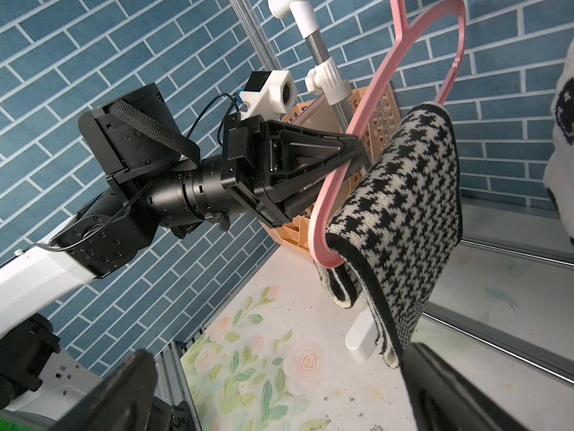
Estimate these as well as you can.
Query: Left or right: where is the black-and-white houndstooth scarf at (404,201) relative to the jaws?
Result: right
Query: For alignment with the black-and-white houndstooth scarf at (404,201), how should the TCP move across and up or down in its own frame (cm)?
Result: right 12.9, down 2.3
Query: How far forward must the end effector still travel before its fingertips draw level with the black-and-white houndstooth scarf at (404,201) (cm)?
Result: 17.0
